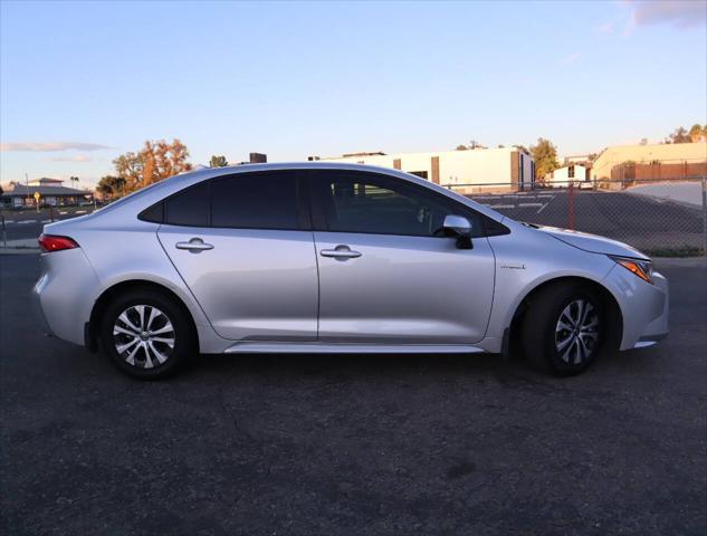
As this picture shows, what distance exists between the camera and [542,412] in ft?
13.1

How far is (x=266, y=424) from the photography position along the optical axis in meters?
3.87

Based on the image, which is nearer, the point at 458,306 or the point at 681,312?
the point at 458,306

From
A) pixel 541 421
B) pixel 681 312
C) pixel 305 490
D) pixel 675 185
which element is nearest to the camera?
pixel 305 490

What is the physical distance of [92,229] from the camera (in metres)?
4.66

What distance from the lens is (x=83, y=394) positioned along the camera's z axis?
4.50 m

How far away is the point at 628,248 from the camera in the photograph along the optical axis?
4.94 m

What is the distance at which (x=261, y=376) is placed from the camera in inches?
191

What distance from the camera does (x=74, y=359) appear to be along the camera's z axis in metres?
5.44

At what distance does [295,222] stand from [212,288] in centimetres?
78

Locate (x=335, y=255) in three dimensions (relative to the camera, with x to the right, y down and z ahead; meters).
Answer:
(-0.13, -0.09, 4.44)

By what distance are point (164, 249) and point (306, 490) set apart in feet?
7.44

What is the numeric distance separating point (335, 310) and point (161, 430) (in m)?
1.44

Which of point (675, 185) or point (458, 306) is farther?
point (675, 185)

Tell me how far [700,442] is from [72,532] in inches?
131

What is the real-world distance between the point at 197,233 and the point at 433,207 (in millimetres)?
1777

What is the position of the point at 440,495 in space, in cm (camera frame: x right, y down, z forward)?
(42, 110, 297)

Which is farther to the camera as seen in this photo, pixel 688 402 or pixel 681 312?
pixel 681 312

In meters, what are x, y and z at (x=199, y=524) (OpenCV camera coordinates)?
(-0.69, 1.14, 2.75)

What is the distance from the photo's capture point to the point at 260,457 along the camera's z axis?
341cm

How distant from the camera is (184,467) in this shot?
10.8ft

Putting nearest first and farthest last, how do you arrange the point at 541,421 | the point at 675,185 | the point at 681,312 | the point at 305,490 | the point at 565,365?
1. the point at 305,490
2. the point at 541,421
3. the point at 565,365
4. the point at 681,312
5. the point at 675,185

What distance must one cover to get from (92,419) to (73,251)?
133 cm
